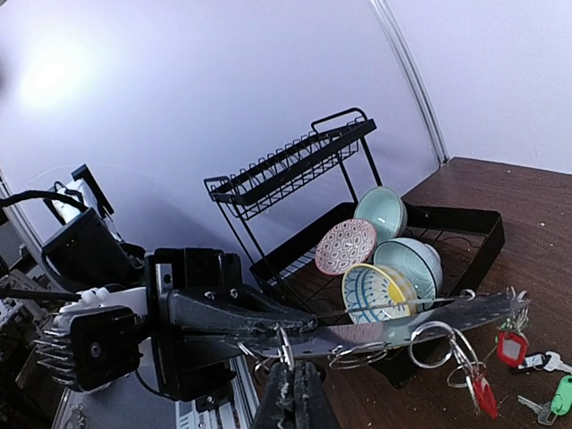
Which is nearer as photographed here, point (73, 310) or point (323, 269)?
point (73, 310)

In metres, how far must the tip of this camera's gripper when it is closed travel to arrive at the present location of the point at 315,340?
0.043

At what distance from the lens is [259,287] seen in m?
0.630

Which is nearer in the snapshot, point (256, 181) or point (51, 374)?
point (51, 374)

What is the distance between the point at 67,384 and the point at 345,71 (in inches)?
29.29

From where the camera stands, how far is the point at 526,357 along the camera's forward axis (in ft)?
0.798

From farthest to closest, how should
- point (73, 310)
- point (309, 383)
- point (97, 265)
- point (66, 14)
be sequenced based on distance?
point (66, 14) → point (97, 265) → point (73, 310) → point (309, 383)

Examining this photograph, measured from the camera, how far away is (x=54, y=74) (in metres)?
0.458

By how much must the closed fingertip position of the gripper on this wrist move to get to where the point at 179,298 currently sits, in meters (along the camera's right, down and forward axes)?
(-0.064, -0.006, 0.066)

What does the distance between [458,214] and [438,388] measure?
0.281 metres

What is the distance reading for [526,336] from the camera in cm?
26.5

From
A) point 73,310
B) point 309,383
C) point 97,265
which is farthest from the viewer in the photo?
point 97,265

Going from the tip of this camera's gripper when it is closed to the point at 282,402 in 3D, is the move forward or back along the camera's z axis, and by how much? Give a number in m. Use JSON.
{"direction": "back", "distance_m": 0.024}

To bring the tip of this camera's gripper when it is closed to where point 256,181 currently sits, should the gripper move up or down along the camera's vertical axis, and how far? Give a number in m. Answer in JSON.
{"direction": "up", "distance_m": 0.116}

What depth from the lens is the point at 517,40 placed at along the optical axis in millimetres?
395

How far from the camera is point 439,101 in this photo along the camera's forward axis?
69.3cm

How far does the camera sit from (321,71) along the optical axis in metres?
0.650

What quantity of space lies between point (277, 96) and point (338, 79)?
6.24 inches

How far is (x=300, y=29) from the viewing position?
0.611 metres

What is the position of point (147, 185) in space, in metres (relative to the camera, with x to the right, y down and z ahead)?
(-0.296, -0.055, 0.586)

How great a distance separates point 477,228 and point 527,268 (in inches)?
4.32

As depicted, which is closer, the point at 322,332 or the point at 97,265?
the point at 322,332

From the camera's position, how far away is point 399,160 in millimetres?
762

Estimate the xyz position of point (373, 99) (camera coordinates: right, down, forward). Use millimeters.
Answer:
(208, -281, 707)

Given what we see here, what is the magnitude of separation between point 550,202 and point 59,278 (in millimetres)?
687

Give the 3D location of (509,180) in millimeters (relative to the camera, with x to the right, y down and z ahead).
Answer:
(468, -68, 528)

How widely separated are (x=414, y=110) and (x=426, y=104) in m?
0.040
